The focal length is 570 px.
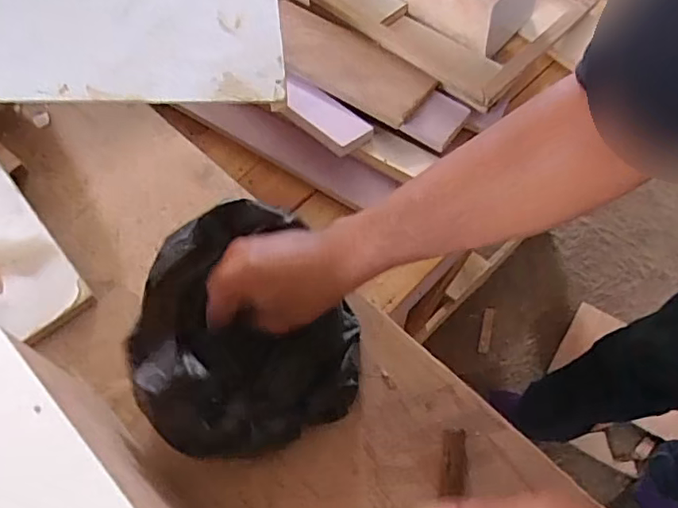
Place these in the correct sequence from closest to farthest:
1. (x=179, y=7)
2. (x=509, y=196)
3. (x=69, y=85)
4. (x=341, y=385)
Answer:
(x=509, y=196)
(x=341, y=385)
(x=69, y=85)
(x=179, y=7)

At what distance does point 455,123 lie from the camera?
0.75 meters

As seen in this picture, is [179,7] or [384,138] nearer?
[179,7]

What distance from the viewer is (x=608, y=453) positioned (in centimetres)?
111.0

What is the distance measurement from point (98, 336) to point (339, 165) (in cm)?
36.9

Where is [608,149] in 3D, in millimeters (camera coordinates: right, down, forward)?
(185, -72, 388)

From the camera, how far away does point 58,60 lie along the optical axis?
0.59 meters

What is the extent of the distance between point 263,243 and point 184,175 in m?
0.20

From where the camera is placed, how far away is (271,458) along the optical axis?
46.4 centimetres

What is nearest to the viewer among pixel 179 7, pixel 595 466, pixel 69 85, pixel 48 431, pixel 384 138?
pixel 48 431

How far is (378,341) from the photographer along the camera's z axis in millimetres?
513

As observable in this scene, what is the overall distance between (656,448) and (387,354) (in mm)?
871

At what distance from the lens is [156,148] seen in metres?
0.61

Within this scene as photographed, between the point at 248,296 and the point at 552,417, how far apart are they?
661 millimetres

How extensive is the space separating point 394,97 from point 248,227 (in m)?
0.35

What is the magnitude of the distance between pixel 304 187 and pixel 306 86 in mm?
140

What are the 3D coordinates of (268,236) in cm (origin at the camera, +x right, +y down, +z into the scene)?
(-5.6, -1.4, 45.1)

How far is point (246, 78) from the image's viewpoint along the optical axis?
25.19 inches

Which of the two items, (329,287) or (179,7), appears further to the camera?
(179,7)

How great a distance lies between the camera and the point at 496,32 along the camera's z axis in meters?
0.83

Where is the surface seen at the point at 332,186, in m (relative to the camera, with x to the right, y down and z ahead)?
(-0.009, -0.088, 0.743)

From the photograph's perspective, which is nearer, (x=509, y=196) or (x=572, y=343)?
(x=509, y=196)

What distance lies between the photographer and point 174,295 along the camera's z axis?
50.5 cm
